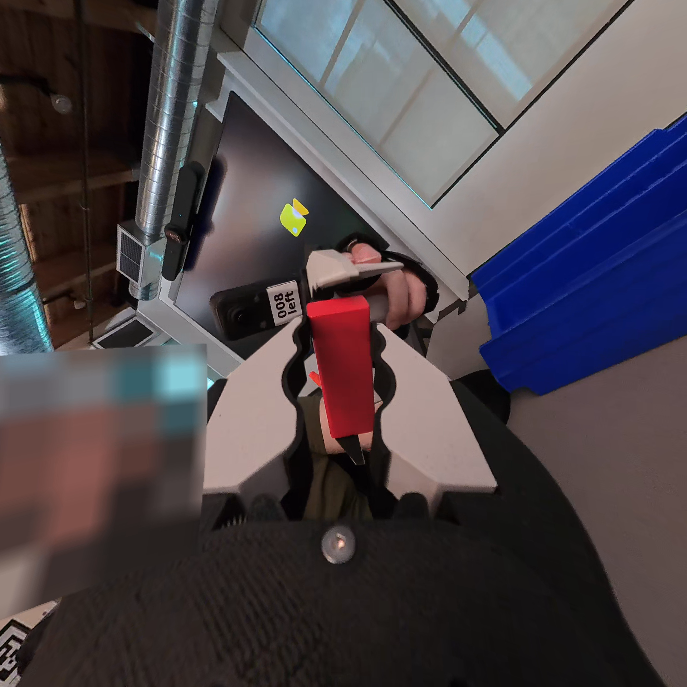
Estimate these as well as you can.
Weighing the blue bin at (594,278) against pixel (363,350) for camera distance, the nearer is pixel (363,350).
The distance between the camera and pixel (553,120) comes out to 6.5ft.
Checking pixel (650,45) against the red block at (344,368), the one with less depth is the red block at (344,368).
Depth comparison of pixel (565,435) and pixel (339,61): the farther is pixel (339,61).
